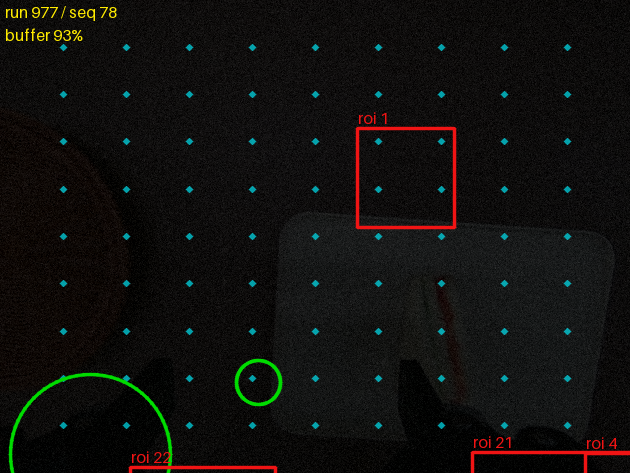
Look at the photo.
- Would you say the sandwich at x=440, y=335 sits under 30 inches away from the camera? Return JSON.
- {"estimate": true}
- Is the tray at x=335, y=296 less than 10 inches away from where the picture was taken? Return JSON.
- {"estimate": false}
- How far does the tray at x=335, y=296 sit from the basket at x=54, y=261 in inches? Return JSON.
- {"estimate_in": 12.5}
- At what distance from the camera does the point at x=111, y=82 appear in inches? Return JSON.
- {"estimate_in": 16.4}
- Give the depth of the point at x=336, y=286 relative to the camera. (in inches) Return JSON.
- {"estimate_in": 17.3}
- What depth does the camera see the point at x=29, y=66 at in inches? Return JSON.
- {"estimate_in": 16.4}
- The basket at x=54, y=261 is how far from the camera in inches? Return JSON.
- {"estimate_in": 16.7}
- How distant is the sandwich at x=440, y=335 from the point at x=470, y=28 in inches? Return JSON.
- {"estimate_in": 12.9}
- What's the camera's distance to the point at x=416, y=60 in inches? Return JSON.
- {"estimate_in": 16.2}
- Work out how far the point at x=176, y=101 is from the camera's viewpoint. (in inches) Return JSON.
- {"estimate_in": 16.5}
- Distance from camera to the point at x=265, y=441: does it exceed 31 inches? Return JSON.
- {"estimate": false}
